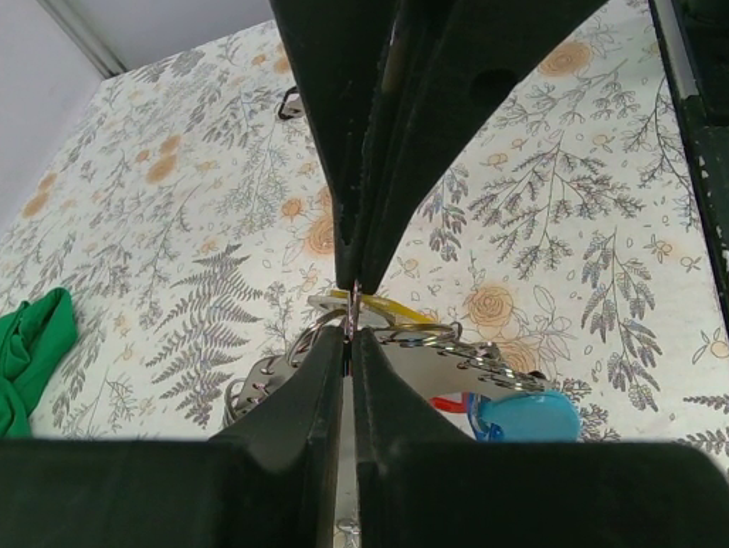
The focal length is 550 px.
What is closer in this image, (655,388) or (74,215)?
(655,388)

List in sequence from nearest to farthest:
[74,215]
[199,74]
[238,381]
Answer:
[238,381] → [74,215] → [199,74]

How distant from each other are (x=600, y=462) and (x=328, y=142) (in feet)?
0.271

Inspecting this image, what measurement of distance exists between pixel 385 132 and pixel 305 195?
13.91 inches

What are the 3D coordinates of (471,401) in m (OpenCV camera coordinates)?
(0.035, 0.041, 0.180)

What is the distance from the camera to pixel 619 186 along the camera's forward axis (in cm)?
33.0

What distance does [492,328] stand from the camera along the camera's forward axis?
1.018 feet

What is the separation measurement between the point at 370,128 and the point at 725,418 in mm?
226

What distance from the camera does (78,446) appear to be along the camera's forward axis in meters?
0.034

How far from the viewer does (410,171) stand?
109mm

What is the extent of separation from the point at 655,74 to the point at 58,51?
0.773 m

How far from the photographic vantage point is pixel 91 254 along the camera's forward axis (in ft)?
1.754

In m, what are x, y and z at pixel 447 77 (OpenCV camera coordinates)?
(0.013, -0.031, 0.086)

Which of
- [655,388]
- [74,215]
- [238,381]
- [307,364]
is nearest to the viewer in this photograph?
[307,364]

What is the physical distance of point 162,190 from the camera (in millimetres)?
546

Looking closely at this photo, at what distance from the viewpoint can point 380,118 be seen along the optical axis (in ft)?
0.326

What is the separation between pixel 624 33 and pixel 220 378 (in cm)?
38.3

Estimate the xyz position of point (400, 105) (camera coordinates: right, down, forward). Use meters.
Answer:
(0.006, -0.029, 0.096)

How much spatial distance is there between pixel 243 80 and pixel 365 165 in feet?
1.830

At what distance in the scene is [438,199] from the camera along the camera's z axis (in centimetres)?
38.5

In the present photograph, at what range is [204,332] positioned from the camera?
1.329 feet

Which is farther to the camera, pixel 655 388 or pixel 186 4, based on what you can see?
pixel 186 4

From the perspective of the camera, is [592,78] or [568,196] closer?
[568,196]
